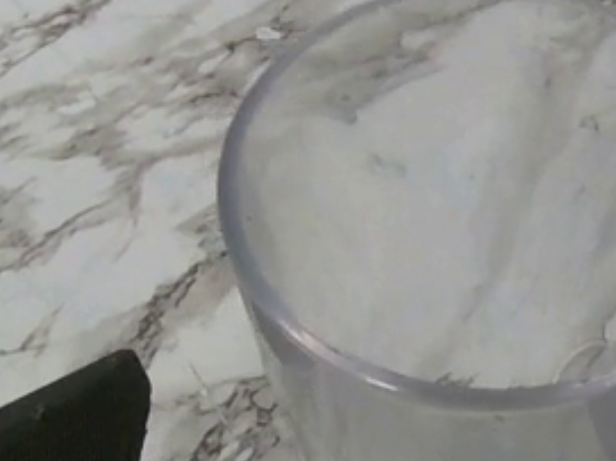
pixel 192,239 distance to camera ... 343 mm
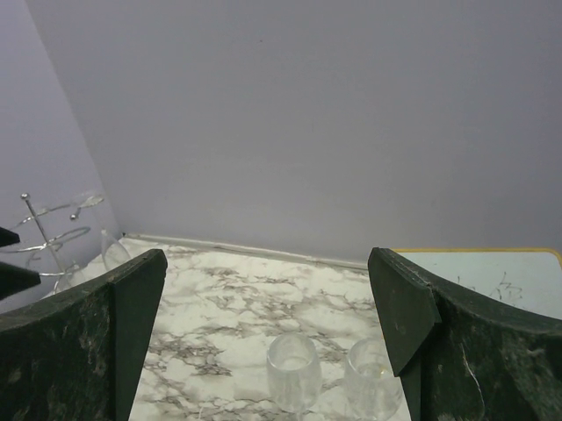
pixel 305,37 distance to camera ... 630 mm
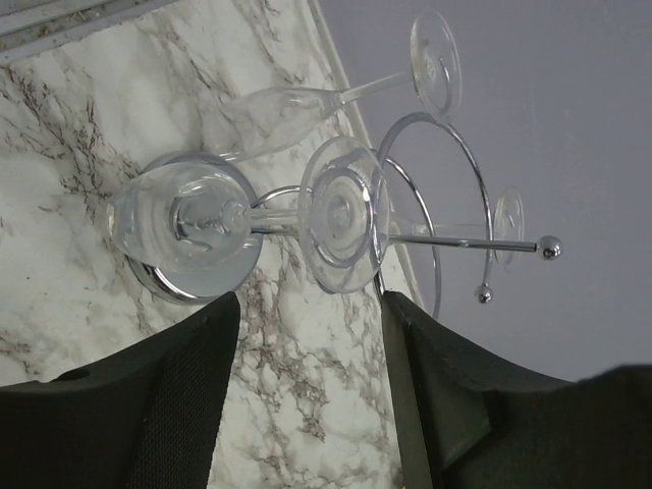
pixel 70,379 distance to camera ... 72 mm
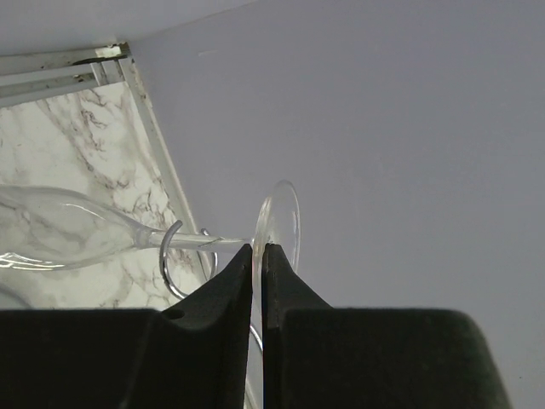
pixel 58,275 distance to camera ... 353 mm
